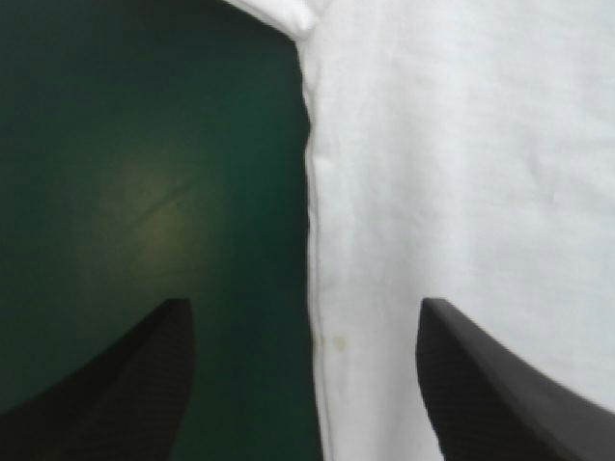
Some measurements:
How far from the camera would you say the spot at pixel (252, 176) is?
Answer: approximately 15.7 cm
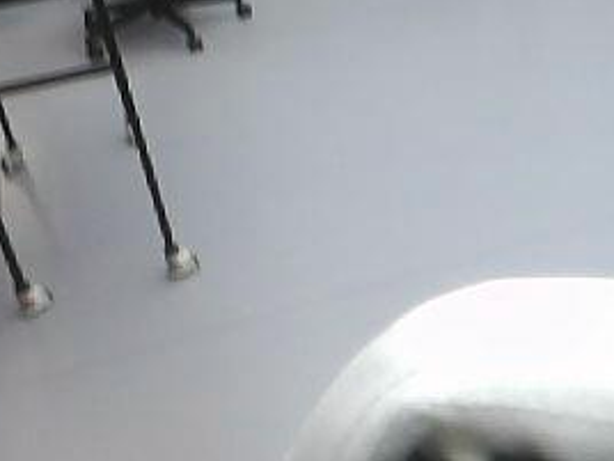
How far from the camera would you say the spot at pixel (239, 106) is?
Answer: approximately 385.9 cm
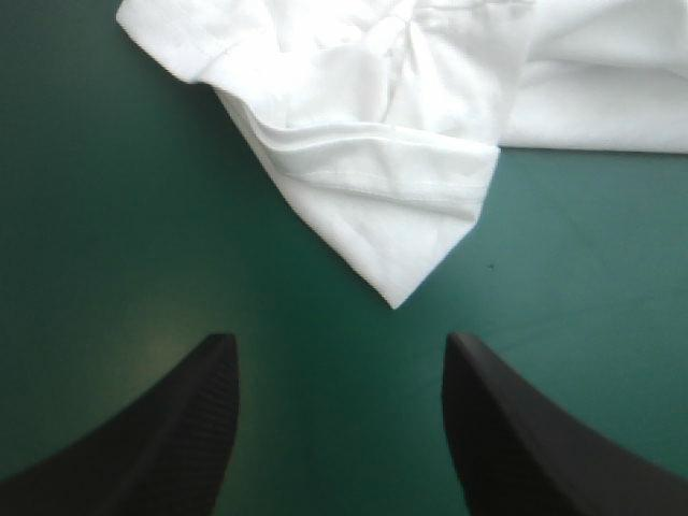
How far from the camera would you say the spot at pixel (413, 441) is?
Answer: approximately 21.3 cm
